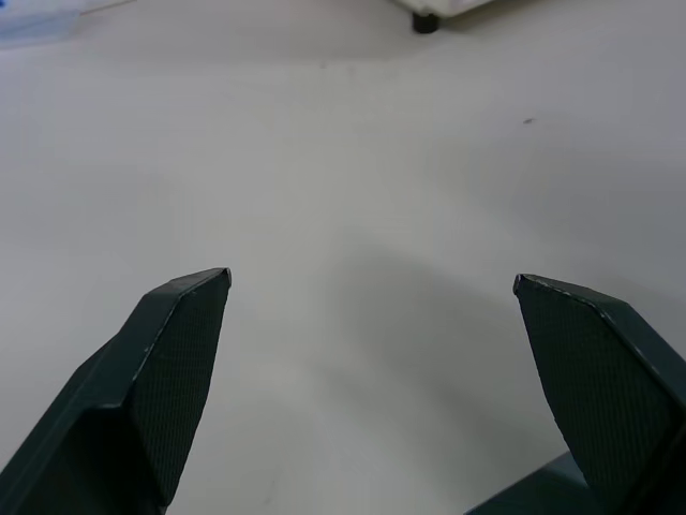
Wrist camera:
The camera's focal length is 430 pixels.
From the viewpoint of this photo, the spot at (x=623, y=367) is 0.06 metres away.
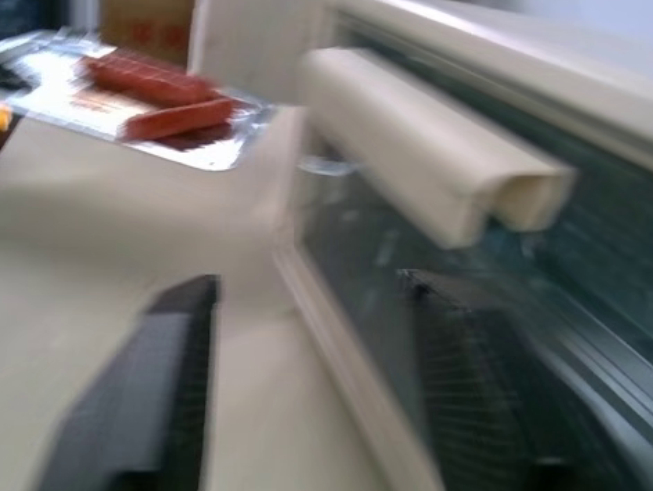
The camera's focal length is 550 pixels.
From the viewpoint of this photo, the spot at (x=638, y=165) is 0.16 metres away.
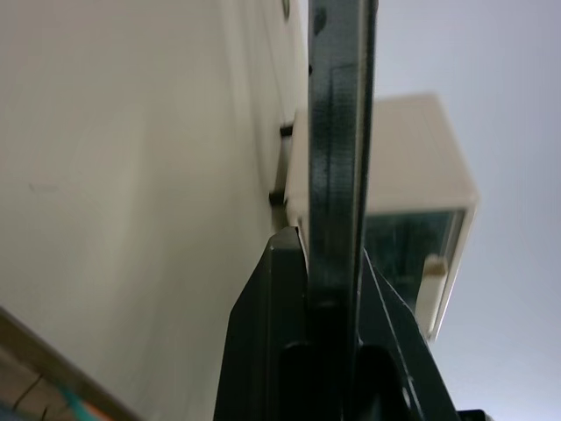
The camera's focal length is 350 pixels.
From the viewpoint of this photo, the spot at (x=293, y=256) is 0.08 metres away.
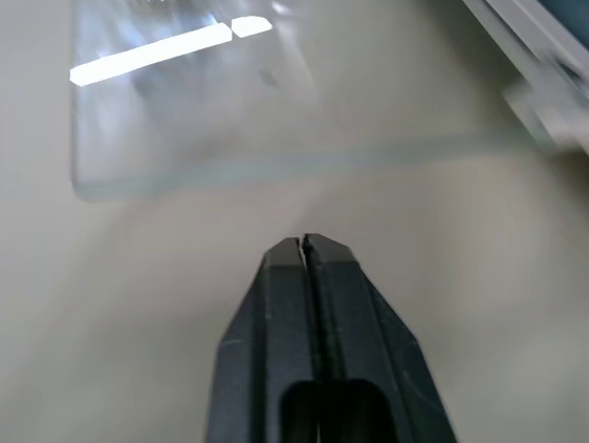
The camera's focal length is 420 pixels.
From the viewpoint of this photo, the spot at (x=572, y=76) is 0.11 metres away.
